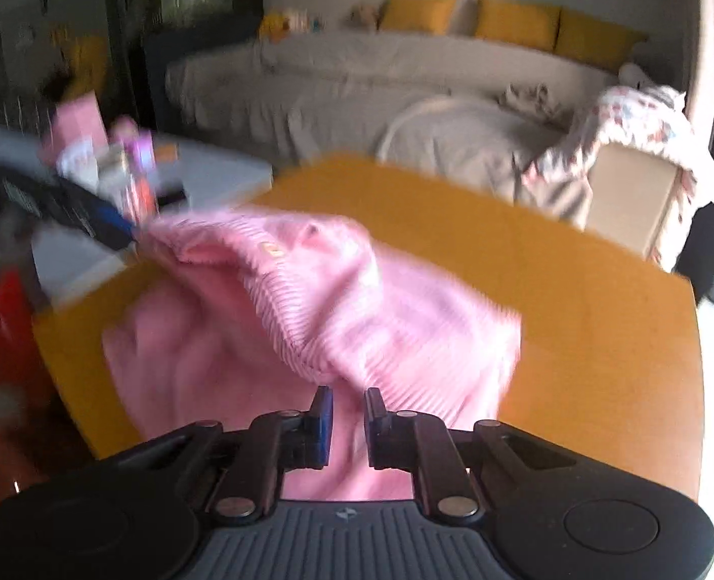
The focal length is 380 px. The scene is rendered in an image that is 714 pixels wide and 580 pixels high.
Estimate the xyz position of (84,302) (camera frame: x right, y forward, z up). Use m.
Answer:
(-0.296, 0.334, -0.010)

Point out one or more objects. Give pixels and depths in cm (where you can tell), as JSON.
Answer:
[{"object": "beige sofa", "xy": [392, 90], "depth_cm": 141.9}, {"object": "floral blanket", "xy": [640, 115], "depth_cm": 61.2}, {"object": "pink ribbed garment", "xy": [321, 313]}, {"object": "worktop", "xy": [595, 318], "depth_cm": 31.4}]

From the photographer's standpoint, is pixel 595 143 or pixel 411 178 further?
pixel 595 143

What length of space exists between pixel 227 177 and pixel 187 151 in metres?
0.347

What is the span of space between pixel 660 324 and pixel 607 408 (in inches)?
6.13

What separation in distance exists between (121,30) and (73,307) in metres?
2.804

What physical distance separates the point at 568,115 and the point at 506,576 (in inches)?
59.58

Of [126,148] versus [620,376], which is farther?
[126,148]

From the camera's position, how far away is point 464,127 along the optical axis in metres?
1.062

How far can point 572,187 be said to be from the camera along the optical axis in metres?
0.821

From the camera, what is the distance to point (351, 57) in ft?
5.936

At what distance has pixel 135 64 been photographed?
1935 mm

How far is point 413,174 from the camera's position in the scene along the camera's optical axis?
55.8cm

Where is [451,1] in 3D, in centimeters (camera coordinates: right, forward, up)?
(47.7, 143.9, 144.8)

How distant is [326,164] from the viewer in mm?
590

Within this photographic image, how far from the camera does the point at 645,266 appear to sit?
15.13 inches

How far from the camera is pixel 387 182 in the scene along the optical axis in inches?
20.86

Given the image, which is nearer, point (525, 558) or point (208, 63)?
point (525, 558)
